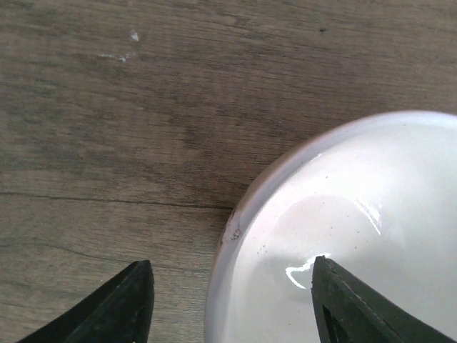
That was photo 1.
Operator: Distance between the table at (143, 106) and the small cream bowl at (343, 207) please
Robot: 103 mm.
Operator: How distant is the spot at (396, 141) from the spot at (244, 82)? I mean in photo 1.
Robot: 72 mm.
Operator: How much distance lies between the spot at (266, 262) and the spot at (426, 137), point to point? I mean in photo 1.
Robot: 84 mm.
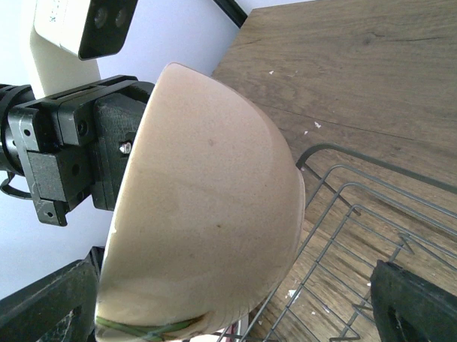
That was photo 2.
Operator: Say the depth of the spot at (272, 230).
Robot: 95 mm.
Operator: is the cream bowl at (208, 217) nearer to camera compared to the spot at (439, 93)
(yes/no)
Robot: Yes.
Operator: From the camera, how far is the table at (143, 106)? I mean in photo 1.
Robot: 126 mm.
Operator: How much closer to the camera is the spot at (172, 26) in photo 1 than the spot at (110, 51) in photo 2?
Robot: 34 mm.
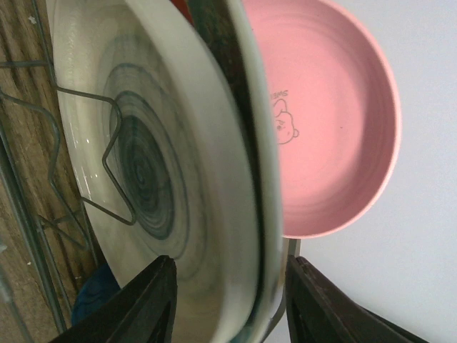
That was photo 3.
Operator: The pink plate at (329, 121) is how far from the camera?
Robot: 217 mm.
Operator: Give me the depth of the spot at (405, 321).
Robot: 595 mm.
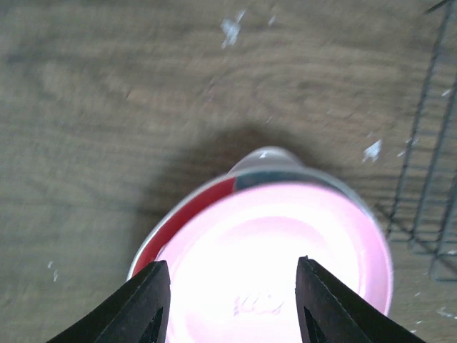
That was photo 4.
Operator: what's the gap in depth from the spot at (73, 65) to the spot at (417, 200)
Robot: 93 mm.
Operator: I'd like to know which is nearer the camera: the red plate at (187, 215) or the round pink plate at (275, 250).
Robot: The red plate.
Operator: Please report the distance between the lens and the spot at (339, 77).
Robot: 233 mm.
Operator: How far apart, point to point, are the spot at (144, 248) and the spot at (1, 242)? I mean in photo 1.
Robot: 63 mm.
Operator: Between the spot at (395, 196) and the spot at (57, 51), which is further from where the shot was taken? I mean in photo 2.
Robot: The spot at (395, 196).
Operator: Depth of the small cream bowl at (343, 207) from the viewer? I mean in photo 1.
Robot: 130 mm.
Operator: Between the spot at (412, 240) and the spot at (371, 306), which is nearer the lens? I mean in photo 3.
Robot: The spot at (412, 240).
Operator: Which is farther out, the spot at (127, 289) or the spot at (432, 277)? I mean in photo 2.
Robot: The spot at (432, 277).
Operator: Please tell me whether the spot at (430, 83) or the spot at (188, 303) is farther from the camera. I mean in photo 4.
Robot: The spot at (430, 83).
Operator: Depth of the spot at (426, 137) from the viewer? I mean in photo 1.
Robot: 79 mm.
